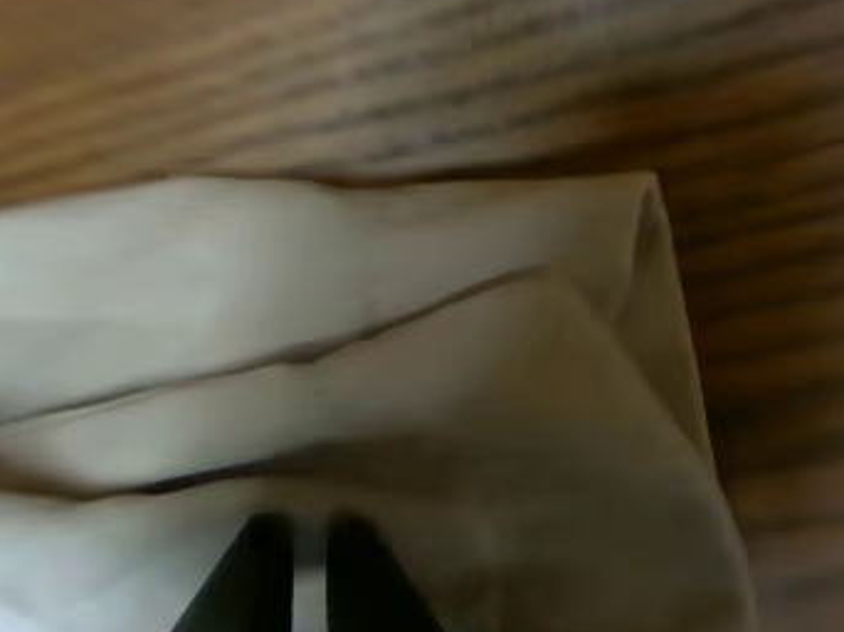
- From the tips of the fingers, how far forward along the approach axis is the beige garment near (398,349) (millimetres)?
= 11
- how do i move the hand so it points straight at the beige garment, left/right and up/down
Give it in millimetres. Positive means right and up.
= [+11, +23]
